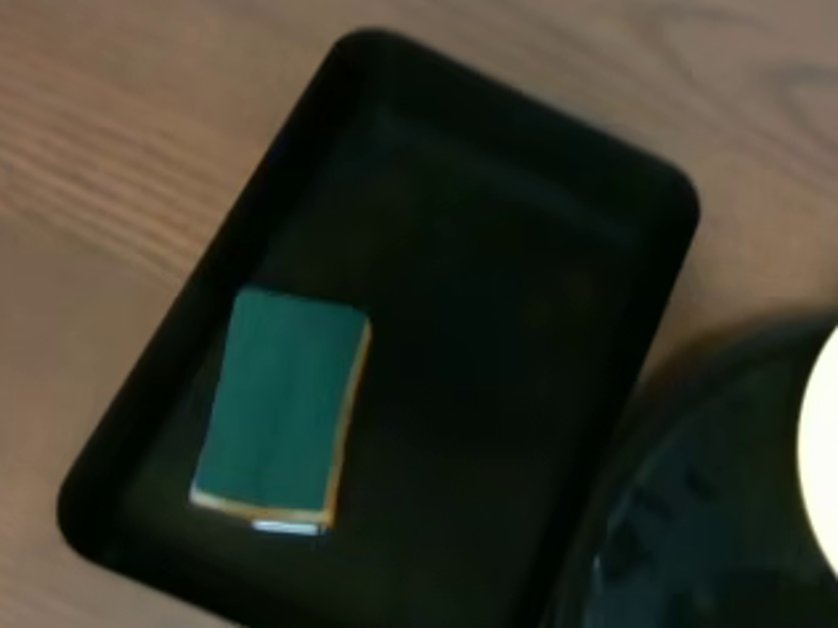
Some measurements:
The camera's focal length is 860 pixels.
> Is the breadth of the green sponge at (x=279, y=409) smaller than 2.2 cm?
No.
> How far back from the lens is the green sponge at (x=279, y=409)?
34.6 cm.
> What is the length of the green sponge at (x=279, y=409) at its widest or tallest, whichever is longer?
9.7 cm.
